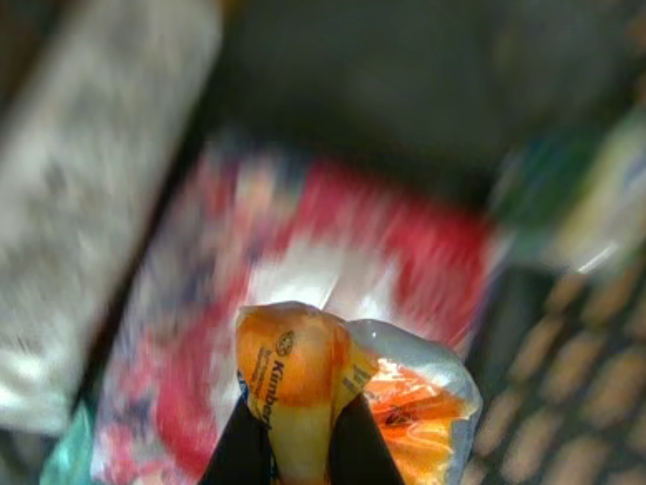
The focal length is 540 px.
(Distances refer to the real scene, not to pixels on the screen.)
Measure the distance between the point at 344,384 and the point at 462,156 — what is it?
0.633ft

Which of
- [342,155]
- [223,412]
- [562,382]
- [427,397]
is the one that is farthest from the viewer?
[342,155]

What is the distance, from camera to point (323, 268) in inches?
7.56

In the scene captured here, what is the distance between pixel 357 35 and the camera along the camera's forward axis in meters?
0.245

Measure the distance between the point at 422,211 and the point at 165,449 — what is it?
0.128 meters

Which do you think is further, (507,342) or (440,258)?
(507,342)

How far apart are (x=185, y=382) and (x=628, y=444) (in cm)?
15.3

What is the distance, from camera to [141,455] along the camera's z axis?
192 millimetres

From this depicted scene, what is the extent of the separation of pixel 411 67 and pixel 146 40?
12.0 cm

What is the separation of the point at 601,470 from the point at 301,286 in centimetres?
12.2

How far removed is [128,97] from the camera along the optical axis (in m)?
0.196

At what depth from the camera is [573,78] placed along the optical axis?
26.2 cm

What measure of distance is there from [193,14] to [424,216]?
0.377 ft

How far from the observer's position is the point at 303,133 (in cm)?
24.4

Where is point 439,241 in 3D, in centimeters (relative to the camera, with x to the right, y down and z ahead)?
(4.3, 0.0, 20.3)

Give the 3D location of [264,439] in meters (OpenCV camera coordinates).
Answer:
(-0.008, 0.027, 0.076)

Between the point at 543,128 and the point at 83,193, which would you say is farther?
the point at 543,128

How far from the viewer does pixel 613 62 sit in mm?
262

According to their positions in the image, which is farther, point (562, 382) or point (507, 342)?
point (507, 342)

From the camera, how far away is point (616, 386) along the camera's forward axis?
0.200 meters

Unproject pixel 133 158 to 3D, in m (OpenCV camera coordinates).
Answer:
(-0.072, -0.032, 0.202)

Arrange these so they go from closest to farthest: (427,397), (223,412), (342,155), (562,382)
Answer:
(427,397), (223,412), (562,382), (342,155)

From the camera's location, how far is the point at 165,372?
0.621 ft
